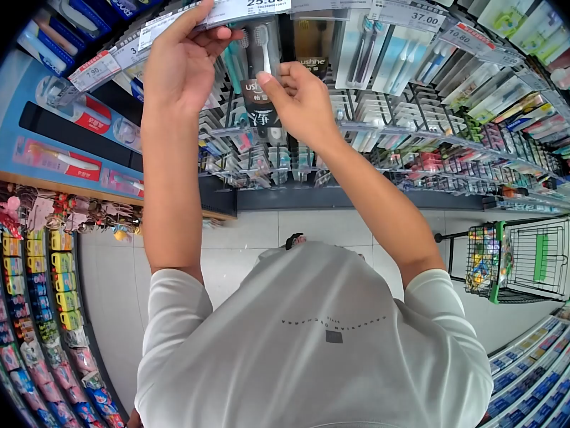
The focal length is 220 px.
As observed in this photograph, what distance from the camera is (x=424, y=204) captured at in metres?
1.240

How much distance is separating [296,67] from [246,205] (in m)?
1.177

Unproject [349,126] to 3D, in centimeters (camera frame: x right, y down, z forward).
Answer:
(12.6, -17.5, 39.5)

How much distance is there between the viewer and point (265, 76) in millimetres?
230

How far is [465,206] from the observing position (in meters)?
1.205

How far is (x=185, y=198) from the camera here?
22.0 cm

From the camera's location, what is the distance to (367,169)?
25.4 cm

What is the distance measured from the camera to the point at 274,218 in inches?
55.20

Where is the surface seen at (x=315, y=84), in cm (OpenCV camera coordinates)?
(3.3, -15.0, 21.9)

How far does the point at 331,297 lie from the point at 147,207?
25.5 centimetres

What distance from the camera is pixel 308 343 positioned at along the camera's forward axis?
0.186 meters

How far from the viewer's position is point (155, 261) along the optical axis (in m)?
0.252

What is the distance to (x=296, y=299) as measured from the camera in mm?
261

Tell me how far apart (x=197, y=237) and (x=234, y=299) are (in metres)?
0.095

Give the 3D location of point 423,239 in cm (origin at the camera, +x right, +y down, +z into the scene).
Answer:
(19.3, 3.4, 26.0)

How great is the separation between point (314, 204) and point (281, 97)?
45.93 inches
